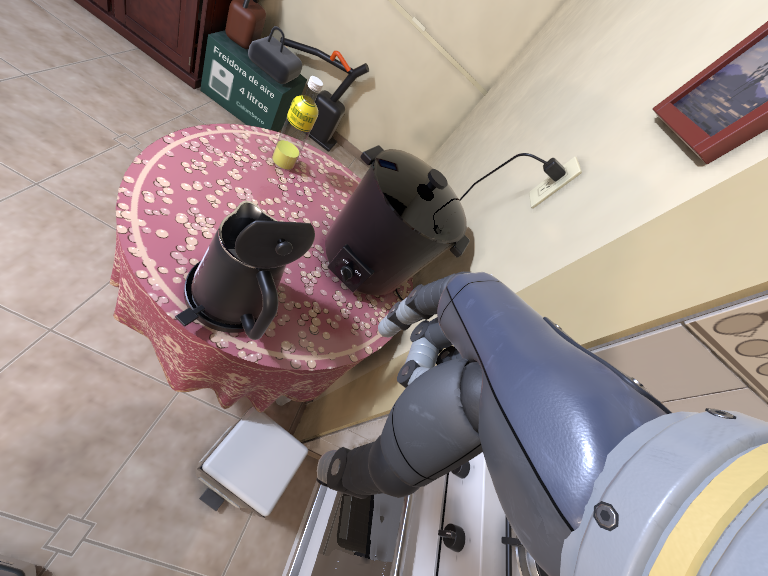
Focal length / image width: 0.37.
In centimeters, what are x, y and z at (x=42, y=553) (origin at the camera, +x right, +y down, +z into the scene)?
(-88.3, 68.6, 80.0)

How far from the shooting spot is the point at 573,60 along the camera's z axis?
1.02 meters

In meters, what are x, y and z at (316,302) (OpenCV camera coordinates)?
(-0.171, 0.037, 0.783)

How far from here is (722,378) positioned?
379mm

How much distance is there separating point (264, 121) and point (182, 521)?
199.0 cm

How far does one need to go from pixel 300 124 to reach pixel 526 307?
88.4 cm

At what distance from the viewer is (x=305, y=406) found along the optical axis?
52.68 inches

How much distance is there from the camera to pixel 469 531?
0.55m

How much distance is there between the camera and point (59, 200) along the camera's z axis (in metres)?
1.19

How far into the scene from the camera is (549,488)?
62 mm

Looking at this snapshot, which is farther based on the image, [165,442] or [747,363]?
[165,442]

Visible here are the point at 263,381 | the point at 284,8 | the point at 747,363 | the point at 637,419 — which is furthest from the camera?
the point at 284,8

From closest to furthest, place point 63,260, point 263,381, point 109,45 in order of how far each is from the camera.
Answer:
1. point 263,381
2. point 63,260
3. point 109,45

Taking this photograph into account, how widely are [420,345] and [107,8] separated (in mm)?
2602

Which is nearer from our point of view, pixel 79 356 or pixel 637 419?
pixel 637 419

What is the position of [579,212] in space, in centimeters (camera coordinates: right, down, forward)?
(35.8, -13.8, 56.7)

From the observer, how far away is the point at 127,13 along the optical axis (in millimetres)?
1656

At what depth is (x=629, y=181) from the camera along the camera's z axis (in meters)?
0.51

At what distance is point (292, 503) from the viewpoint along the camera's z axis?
1.15 meters

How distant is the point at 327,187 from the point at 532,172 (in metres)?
0.61

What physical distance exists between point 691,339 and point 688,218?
0.15m

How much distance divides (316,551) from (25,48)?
7.834 feet

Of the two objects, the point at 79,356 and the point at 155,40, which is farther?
the point at 155,40
